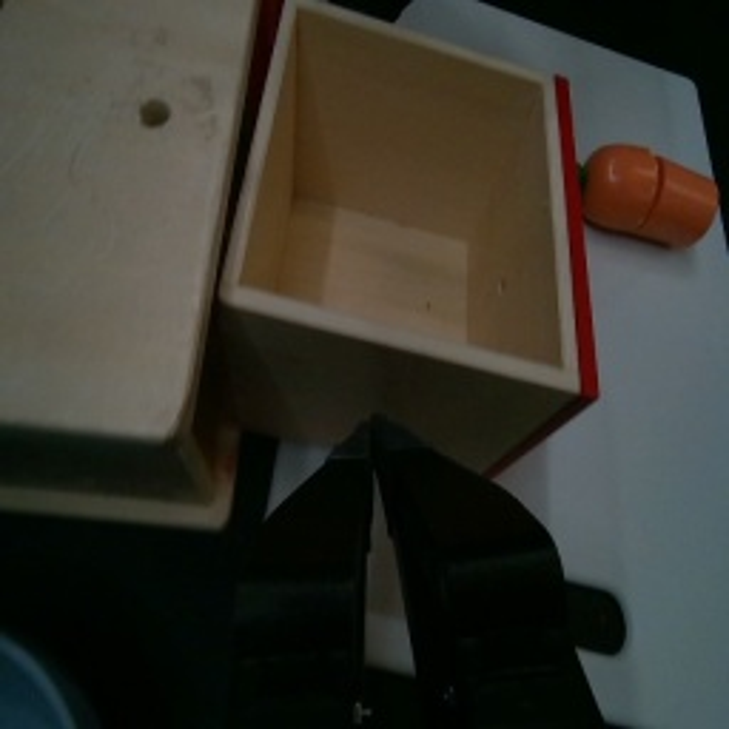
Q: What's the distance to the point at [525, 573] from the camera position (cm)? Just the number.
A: 7.1
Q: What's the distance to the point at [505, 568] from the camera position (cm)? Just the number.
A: 7.2
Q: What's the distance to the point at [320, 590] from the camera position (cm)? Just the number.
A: 7.0
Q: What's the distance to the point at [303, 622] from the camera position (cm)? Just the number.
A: 6.9
